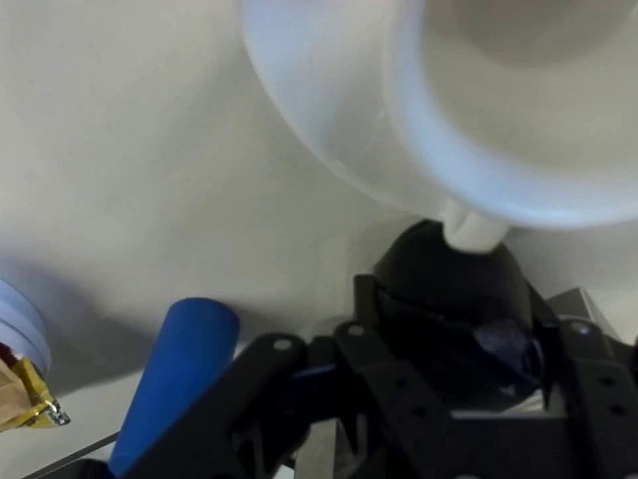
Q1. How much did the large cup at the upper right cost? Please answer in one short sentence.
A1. The price of the cup cannot be determined from the photo.

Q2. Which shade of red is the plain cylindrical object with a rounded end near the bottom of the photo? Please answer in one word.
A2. Blue

Q3. What is the depth value of point <356, 299> (centimetres)? A rough figure will do.
A3. 15 centimetres, roughly.

Q4. For this photo, is point <561, 100> or the blue cylinder at <181, 366> closer to the camera?
A4. That would be point <561, 100>.

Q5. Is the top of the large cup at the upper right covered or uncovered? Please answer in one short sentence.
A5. The top of the cup is uncovered.

Q6. Out of point <534, 270> and the white cup at <576, 100>, which one is the farther away?
A6. It's point <534, 270>.

Q7. Please give distance of point <43, 337> from the white cup at <576, 100>. Answer in centimetres. A rough figure will do.
A7. About 20 centimetres apart.

